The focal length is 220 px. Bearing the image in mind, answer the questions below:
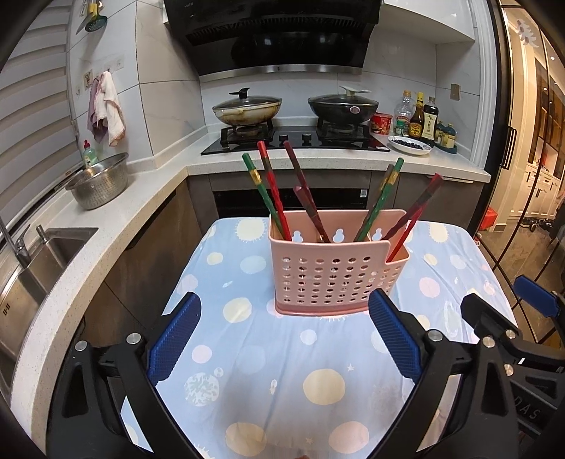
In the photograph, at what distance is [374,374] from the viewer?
0.731ft

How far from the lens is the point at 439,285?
1.070 feet

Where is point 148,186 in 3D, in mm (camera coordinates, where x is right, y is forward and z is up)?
(-435, 597, 136)

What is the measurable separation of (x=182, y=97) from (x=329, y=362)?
1160 mm

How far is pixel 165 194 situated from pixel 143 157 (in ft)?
0.93

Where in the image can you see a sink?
[42,254]

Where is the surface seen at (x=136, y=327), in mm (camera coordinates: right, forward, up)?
(-391, 440, -263)

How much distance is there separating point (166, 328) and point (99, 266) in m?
0.42

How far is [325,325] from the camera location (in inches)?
11.57

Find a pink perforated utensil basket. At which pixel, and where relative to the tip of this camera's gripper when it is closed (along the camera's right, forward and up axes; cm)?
(335, 272), offset (6.4, 12.0, -1.7)

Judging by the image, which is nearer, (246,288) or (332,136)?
(246,288)

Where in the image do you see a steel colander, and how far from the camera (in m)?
[99,180], 0.484 m

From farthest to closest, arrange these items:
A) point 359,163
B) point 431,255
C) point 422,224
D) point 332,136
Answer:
point 332,136 > point 359,163 > point 422,224 > point 431,255

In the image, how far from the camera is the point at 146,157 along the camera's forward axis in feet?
2.30

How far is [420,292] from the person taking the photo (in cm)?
32.0

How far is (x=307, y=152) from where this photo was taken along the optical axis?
2.396ft

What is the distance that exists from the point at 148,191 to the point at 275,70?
888mm

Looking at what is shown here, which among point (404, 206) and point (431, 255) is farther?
point (404, 206)

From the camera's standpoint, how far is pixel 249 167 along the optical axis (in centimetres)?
23.9

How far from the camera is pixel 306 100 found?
1064 mm

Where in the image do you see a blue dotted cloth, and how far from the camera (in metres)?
(283, 388), 0.220 metres
